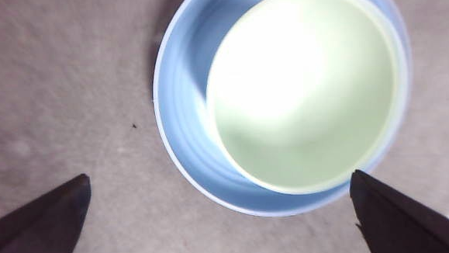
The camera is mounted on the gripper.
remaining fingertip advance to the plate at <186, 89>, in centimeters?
About 14.8 centimeters.
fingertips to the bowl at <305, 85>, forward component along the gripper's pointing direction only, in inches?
About 6.8 inches.
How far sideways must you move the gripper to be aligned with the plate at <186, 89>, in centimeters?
2.8 centimeters to the left.
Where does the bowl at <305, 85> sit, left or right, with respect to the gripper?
Right.
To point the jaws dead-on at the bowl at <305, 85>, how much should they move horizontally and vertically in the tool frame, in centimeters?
6.8 centimeters to the right, 2.2 centimeters down.
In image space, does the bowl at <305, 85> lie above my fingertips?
Yes.
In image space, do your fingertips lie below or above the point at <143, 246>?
Above.
